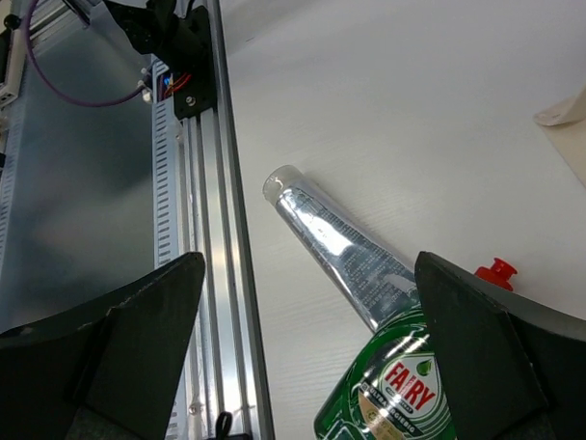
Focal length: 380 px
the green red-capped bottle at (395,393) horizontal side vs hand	right
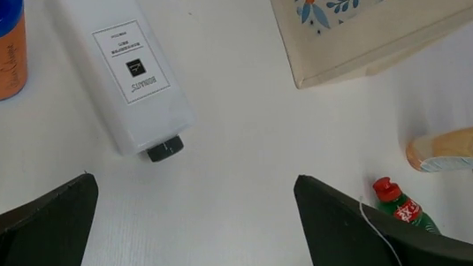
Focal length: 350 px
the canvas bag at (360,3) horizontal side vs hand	right
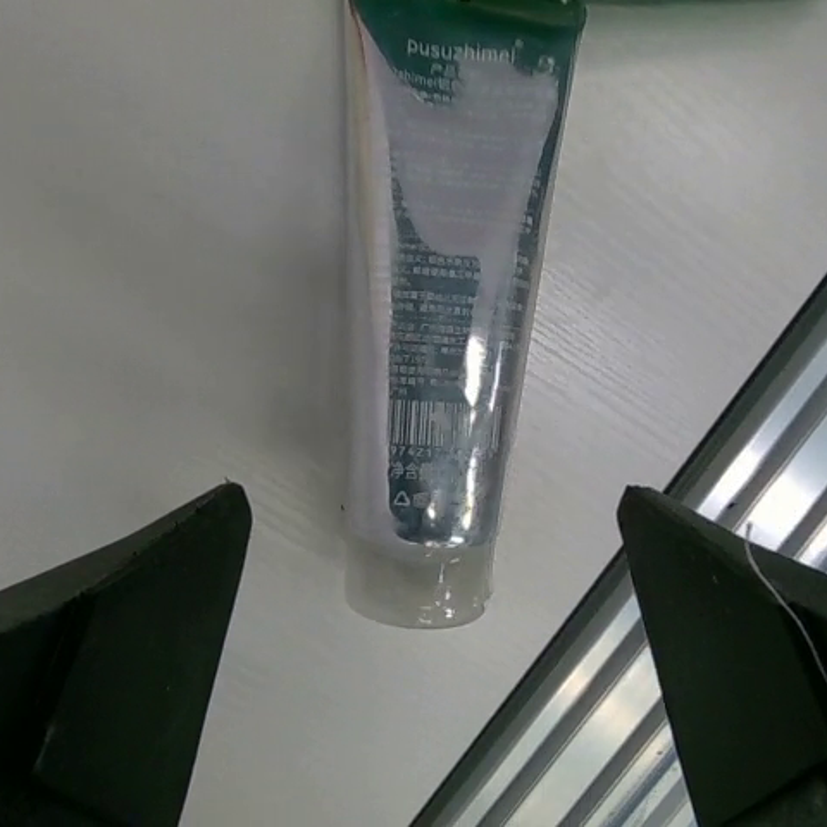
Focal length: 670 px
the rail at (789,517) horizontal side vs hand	right
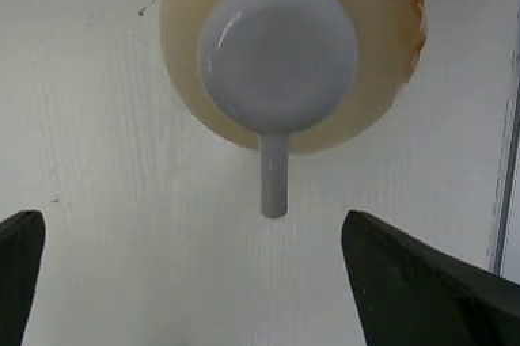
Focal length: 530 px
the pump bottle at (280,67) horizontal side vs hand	right
